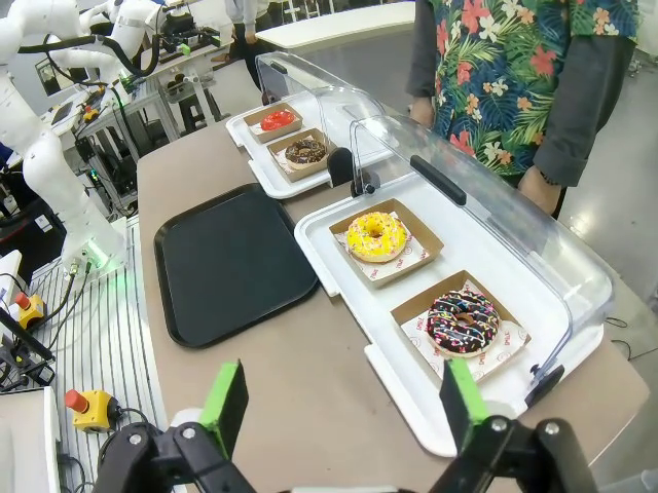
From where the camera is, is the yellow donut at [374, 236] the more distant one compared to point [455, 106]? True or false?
false

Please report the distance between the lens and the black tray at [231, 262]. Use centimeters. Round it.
About 64 cm.

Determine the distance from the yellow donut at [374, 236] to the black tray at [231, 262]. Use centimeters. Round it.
approx 25 cm

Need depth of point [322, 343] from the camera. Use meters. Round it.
Roughly 0.50 m from the viewpoint.

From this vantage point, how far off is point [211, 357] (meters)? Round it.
It's 0.51 m away.

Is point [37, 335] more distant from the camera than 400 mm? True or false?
true

